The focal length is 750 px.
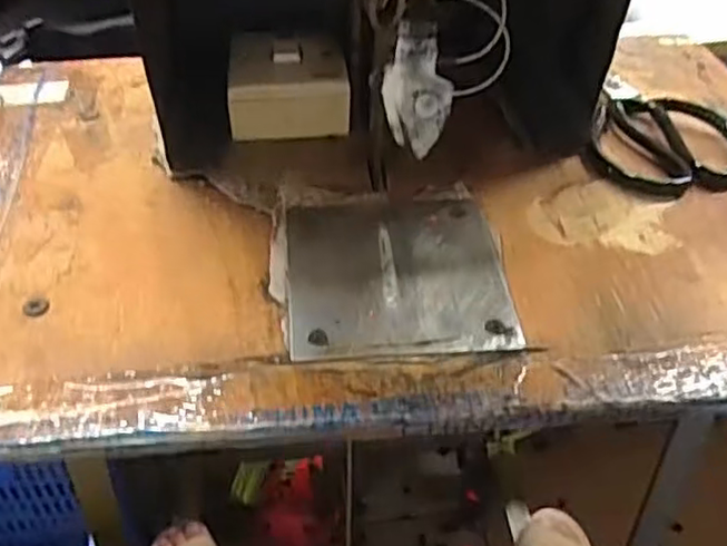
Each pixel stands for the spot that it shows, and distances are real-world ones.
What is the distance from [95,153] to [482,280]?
0.298 metres

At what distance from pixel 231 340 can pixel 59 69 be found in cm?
36.0

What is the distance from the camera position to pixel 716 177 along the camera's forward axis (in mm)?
518

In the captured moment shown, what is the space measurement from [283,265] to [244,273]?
0.94 inches

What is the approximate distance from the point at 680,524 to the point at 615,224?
842mm

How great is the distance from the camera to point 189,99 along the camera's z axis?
0.552 metres

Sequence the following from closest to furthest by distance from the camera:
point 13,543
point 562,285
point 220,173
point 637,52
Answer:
point 562,285, point 220,173, point 637,52, point 13,543

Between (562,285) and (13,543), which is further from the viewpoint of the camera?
(13,543)

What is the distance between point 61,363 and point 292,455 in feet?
2.676

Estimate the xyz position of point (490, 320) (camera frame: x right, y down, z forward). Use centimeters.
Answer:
(7.0, 2.6, 41.8)

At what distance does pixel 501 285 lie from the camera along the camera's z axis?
17.28 inches

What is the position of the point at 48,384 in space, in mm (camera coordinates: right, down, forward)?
(-164, 58, 379)

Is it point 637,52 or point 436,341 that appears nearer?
point 436,341

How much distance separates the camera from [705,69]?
64.4 centimetres

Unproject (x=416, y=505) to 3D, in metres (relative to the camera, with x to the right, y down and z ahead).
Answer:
(0.082, 0.360, 1.163)

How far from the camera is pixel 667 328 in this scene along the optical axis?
41.9cm

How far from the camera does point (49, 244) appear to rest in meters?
0.462

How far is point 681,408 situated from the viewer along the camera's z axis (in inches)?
15.09

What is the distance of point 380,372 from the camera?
0.390 meters

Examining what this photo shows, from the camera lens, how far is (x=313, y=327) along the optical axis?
411 mm

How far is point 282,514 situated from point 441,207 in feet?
2.461

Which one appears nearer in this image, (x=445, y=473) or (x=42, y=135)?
(x=42, y=135)

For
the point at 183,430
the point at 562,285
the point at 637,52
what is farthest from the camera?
the point at 637,52
